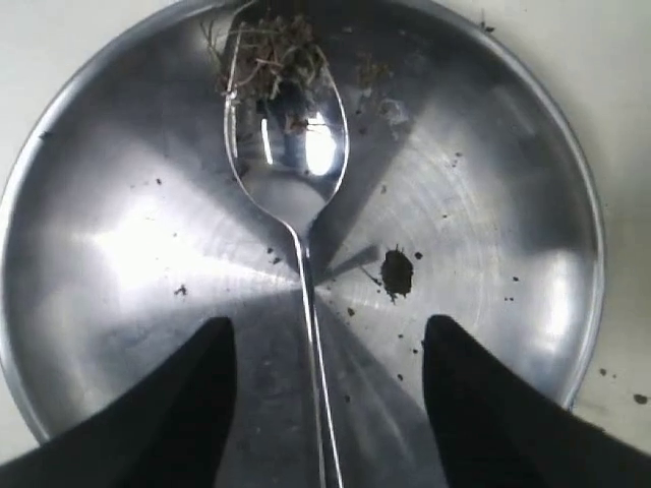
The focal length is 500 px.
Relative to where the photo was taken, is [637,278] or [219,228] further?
[637,278]

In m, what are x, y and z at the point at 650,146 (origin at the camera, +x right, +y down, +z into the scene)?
(0.118, -0.027, 0.183)

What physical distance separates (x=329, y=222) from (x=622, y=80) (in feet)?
0.38

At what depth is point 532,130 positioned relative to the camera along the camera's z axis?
0.17 m

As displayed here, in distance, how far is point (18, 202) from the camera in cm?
15.4

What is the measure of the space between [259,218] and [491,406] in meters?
0.11

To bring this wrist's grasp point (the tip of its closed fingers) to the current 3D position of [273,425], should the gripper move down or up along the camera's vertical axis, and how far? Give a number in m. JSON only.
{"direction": "down", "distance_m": 0.043}

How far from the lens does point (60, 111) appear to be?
15.2cm

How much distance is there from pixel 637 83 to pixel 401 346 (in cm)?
12.5

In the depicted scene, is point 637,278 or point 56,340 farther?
point 637,278

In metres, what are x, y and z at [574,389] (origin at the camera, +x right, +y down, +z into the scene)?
(0.089, 0.060, 0.181)

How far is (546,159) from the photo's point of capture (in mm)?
171

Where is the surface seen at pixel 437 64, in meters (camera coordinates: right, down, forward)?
(0.036, -0.050, 0.161)

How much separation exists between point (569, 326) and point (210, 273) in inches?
5.05

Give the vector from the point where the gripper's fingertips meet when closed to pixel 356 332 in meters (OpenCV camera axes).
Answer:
(0.010, 0.009, 0.063)

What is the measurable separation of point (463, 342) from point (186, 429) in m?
0.06

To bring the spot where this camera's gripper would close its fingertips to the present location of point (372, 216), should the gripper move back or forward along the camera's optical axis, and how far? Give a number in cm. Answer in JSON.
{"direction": "forward", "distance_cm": 5.4}

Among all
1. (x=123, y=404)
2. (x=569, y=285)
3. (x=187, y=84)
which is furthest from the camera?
(x=569, y=285)

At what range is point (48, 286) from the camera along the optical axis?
0.16 metres

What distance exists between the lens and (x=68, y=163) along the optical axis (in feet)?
0.51

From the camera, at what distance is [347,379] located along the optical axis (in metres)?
0.18

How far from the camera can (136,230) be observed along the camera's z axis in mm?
167

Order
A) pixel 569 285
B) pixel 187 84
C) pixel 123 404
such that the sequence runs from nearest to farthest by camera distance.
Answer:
pixel 123 404, pixel 187 84, pixel 569 285

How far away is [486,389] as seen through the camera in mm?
84

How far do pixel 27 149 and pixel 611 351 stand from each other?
0.714 feet

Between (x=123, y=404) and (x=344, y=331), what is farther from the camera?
(x=344, y=331)

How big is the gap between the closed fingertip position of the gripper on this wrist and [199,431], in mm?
38
